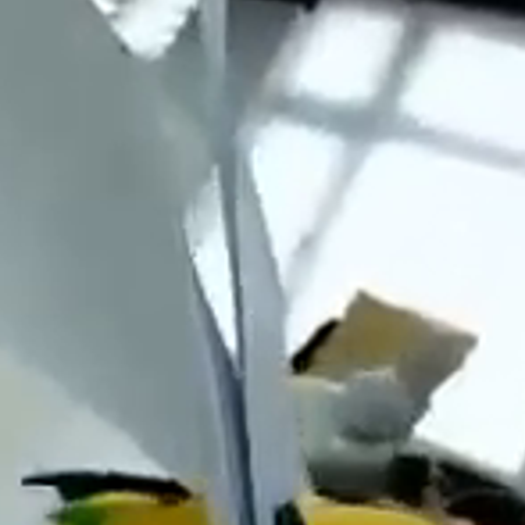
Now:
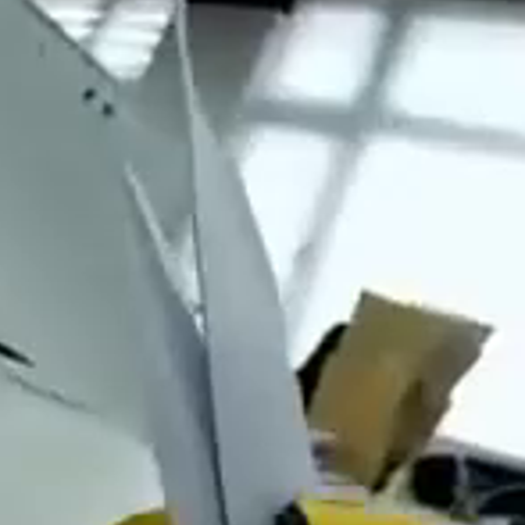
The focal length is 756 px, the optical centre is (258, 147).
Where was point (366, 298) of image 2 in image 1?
[360, 297]
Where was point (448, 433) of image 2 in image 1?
[424, 435]
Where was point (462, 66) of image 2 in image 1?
[476, 79]
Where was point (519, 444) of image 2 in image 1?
[491, 453]
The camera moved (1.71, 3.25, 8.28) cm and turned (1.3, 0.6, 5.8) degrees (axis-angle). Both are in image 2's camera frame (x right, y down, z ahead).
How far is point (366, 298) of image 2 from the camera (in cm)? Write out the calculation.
Same point in image 1: (360, 297)
Lens distortion: small
Corrected for the turn = (360, 297) rotated by (-1.3, -0.6, -5.8) degrees = (368, 304)
Parallax in y = 304 − 298 = 6 px, too small to triangulate
Depth ≈ 183.3 cm
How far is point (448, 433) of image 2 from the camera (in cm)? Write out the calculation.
Same point in image 1: (424, 435)
Lens distortion: too large to triangulate
Depth ≈ 240.6 cm
